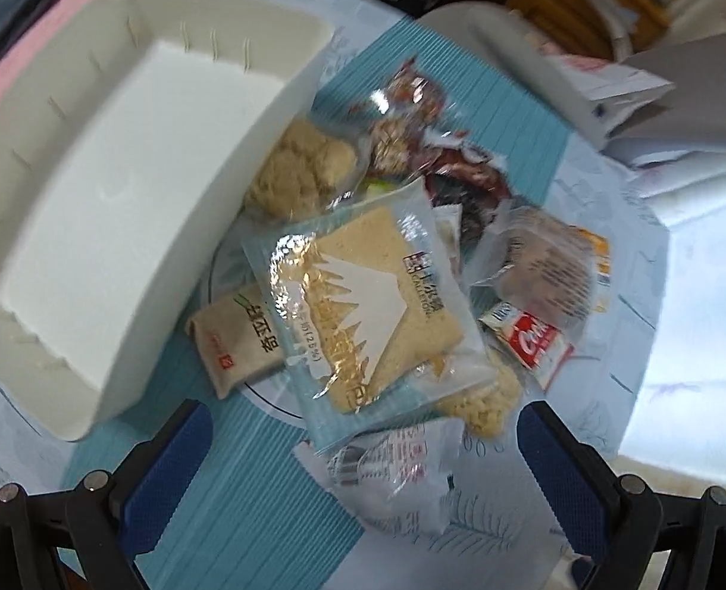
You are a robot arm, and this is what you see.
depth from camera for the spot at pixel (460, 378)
around 22.6 centimeters
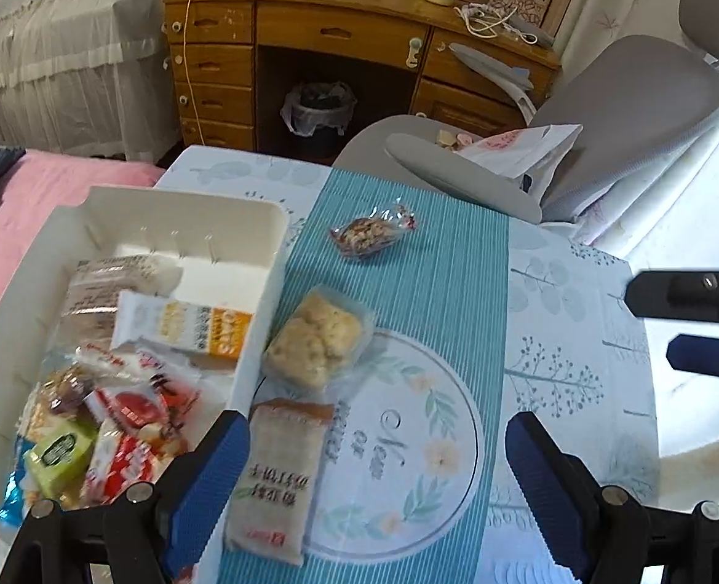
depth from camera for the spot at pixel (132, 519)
around 6.1 centimeters
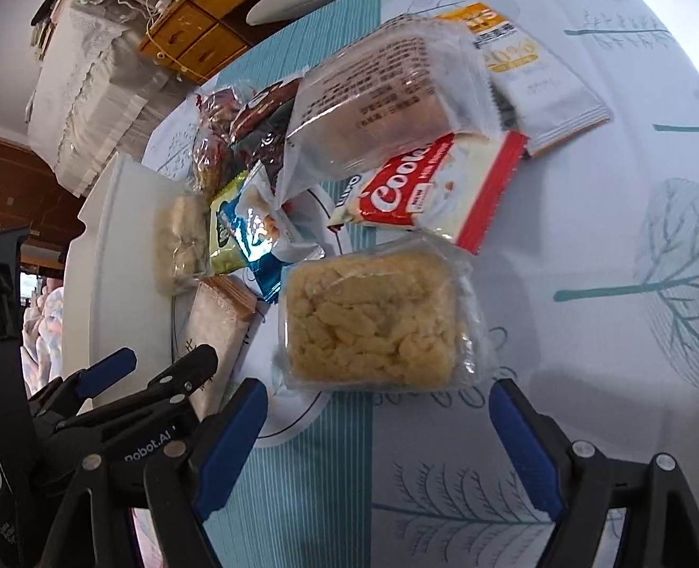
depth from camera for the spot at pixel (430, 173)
around 12.8 centimeters
